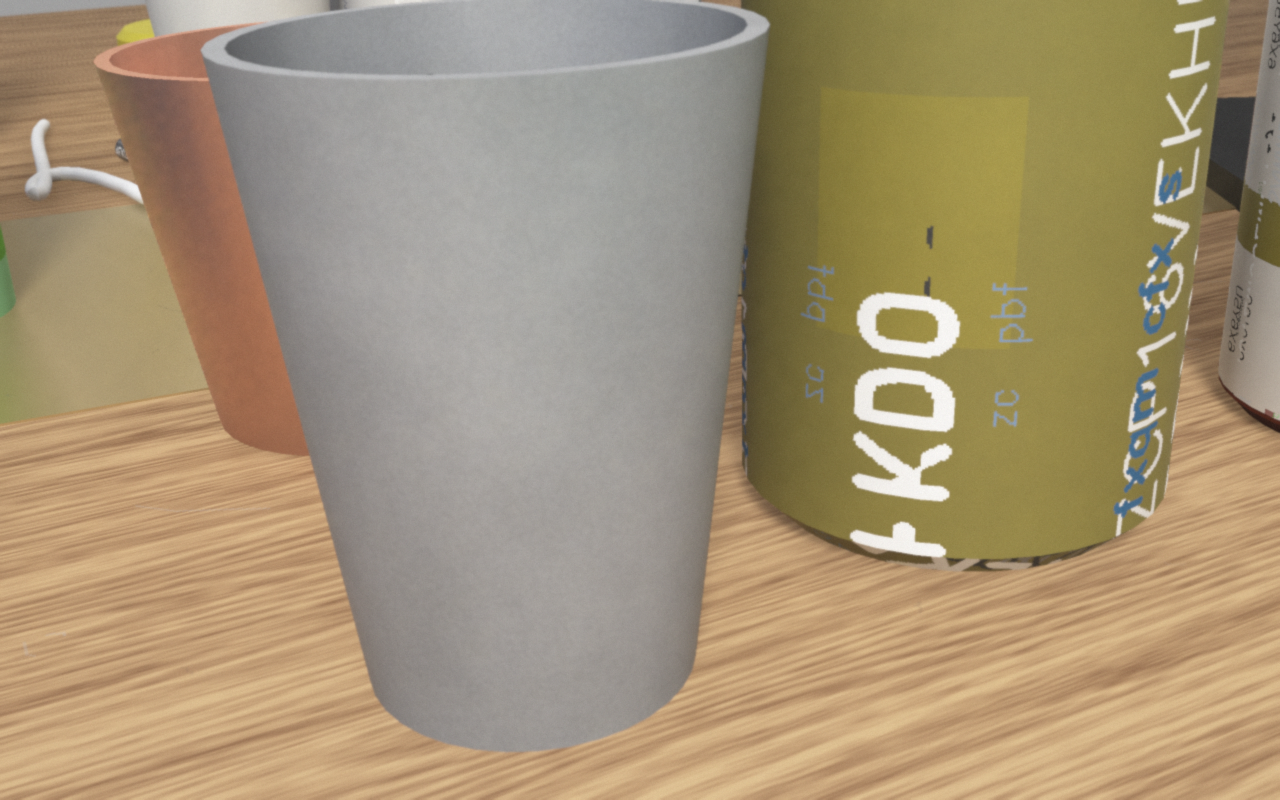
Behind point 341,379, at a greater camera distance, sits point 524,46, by 4.4 cm.
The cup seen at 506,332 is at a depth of 17.3 cm.
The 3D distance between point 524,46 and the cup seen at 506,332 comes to 7.4 cm.
